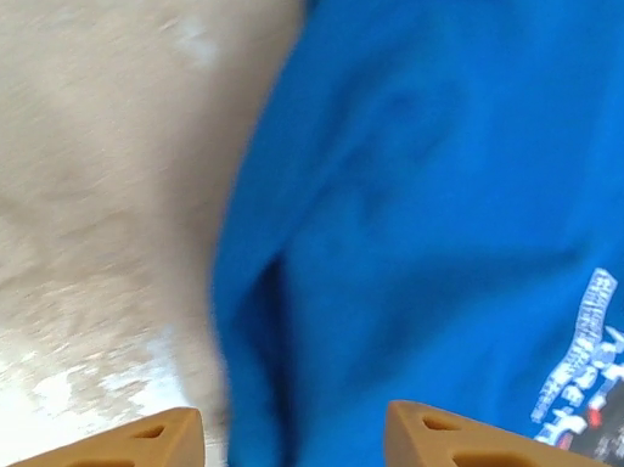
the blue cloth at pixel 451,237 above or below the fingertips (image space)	above
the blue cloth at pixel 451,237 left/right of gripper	right
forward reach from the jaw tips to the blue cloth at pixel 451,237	94 millimetres
